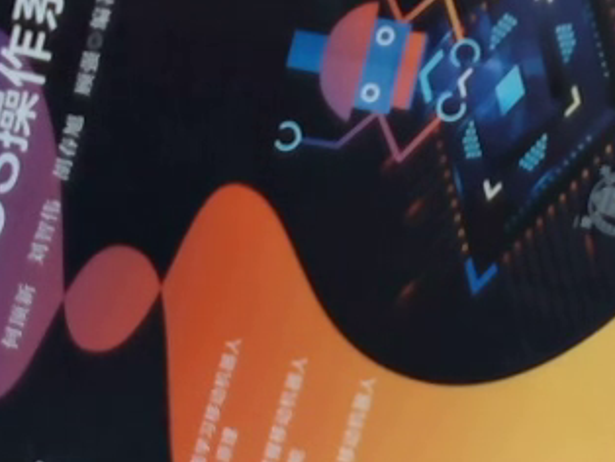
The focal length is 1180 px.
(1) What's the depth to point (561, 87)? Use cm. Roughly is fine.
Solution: 24 cm
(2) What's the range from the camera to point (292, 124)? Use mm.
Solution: 265 mm
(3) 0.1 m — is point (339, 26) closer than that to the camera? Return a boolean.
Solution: False
